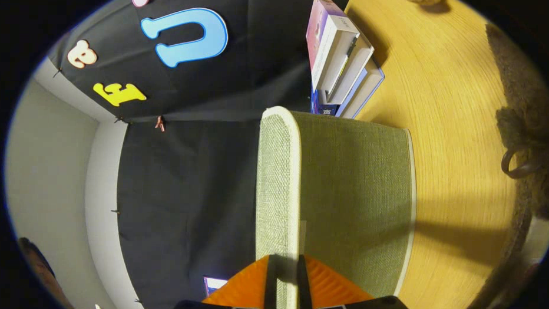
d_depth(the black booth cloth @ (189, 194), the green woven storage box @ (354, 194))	0.906 metres
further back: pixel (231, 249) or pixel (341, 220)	Pixel (231, 249)
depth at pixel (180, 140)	1.238 metres
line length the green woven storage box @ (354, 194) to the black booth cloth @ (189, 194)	1.111 metres
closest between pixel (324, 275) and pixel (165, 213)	Pixel (324, 275)
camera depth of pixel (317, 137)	0.180 metres
